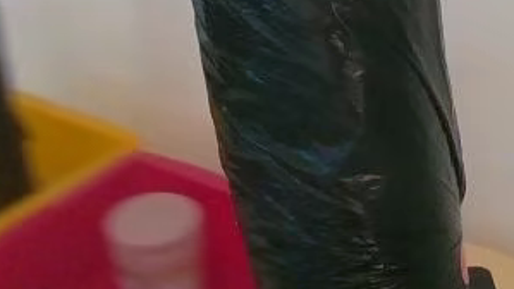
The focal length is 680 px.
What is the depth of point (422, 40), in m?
0.111
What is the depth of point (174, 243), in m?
0.363
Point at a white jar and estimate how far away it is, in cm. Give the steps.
Location: (155, 229)
Opposite edges: (116, 267), (200, 267)
Apparent span = 200 - 116 = 84 px
Actual span ≈ 4.5 cm
Depth = focal length · actual span / apparent span = 680 · 4.5 / 84 = 36.4 cm
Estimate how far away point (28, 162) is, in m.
0.461
